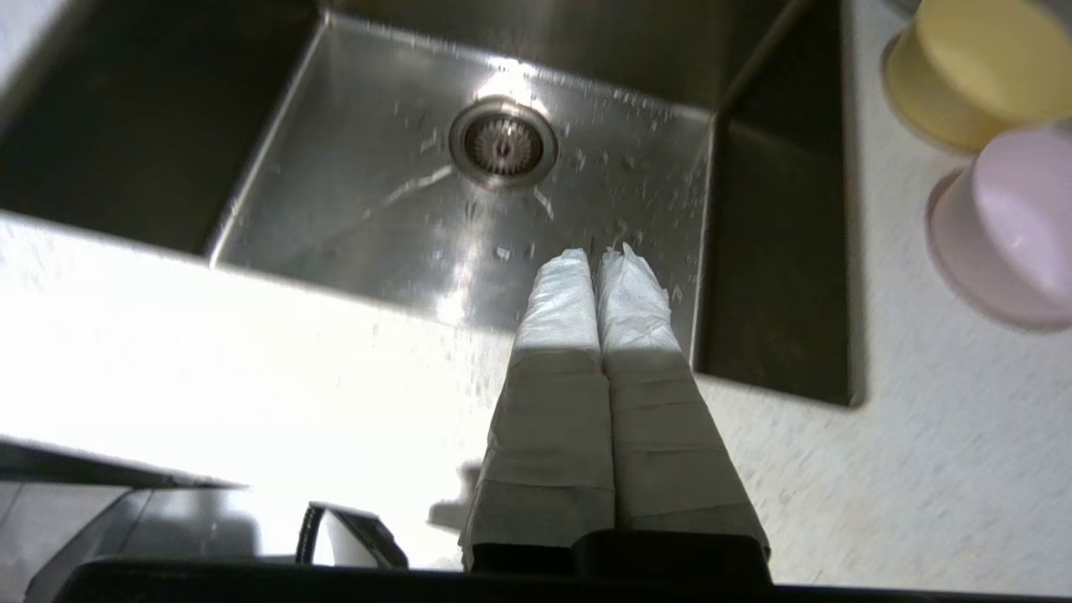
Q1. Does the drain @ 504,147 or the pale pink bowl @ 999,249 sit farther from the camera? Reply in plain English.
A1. The farther one is the drain.

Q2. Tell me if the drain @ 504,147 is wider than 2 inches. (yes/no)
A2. yes

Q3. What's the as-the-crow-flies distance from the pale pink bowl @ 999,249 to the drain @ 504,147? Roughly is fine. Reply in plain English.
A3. They're about 18 inches apart.

